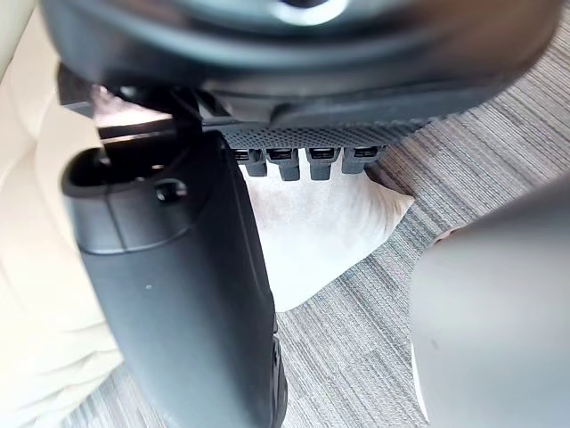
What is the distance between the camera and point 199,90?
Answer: 0.049 m
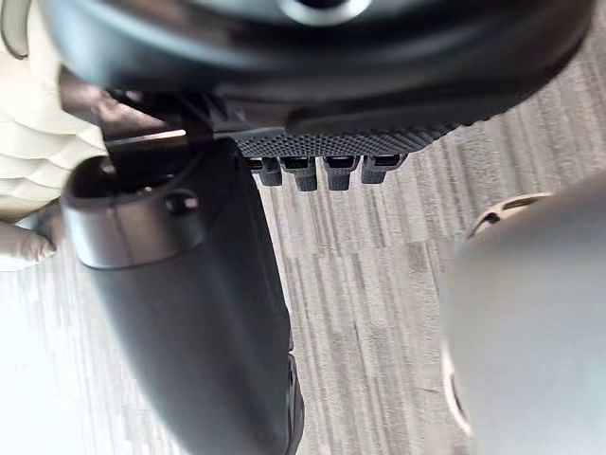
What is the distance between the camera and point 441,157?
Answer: 0.602 m
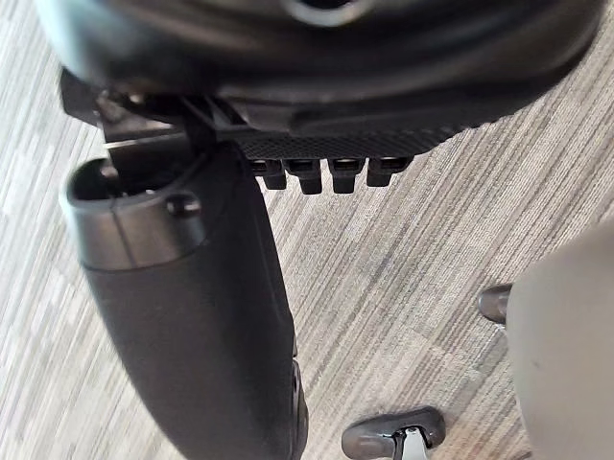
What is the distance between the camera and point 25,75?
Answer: 1.000 m
